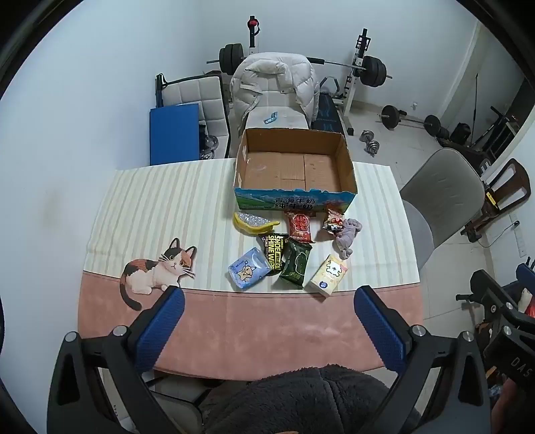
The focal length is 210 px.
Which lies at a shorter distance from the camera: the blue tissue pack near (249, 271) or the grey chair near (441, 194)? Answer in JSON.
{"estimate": "blue tissue pack"}
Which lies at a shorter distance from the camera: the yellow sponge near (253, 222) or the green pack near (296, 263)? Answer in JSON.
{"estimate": "green pack"}
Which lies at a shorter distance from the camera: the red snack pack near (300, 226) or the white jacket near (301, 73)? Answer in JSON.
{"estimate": "red snack pack"}
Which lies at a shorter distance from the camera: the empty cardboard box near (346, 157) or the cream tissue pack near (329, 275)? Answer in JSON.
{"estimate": "cream tissue pack"}
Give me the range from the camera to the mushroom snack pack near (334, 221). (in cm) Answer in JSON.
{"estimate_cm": 56.2}
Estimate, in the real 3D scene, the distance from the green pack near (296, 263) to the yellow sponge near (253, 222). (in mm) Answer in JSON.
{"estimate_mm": 168}
